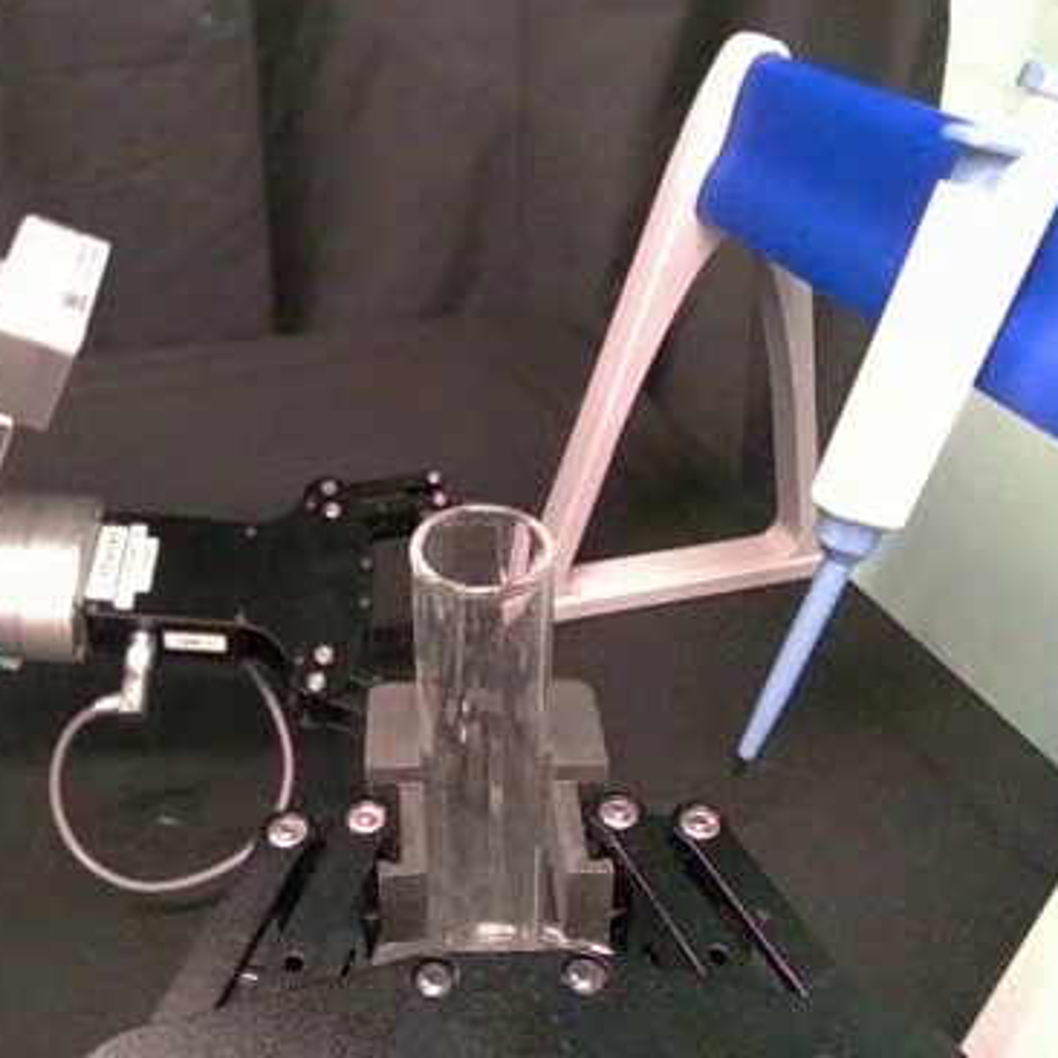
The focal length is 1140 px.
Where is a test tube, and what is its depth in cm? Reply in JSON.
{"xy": [484, 565], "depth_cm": 14.0}
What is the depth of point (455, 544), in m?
0.139
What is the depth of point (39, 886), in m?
0.414
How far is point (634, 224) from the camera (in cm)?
86.1
